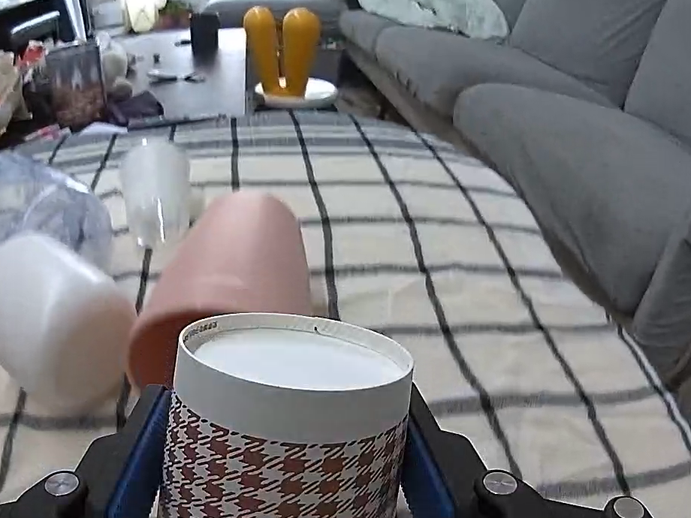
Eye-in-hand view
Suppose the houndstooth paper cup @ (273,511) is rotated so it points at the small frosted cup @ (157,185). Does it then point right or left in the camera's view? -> Left
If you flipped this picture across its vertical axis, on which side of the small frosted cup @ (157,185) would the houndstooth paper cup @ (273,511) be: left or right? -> Left
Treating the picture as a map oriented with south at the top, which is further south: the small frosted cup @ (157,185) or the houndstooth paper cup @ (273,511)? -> The small frosted cup
